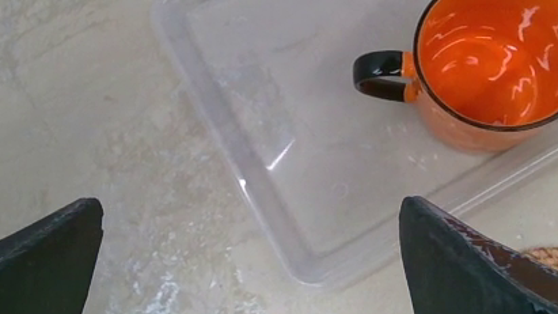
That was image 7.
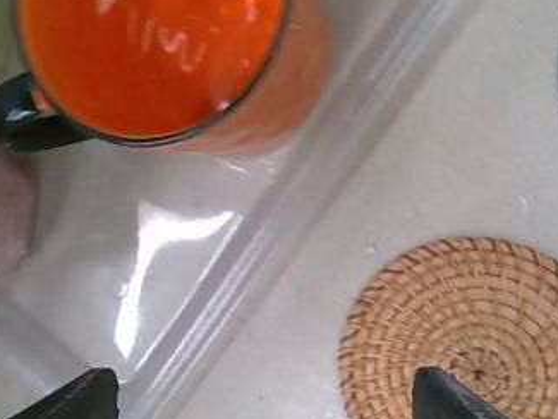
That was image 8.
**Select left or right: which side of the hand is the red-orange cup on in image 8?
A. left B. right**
A.

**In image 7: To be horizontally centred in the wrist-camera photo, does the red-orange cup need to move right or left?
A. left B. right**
A.

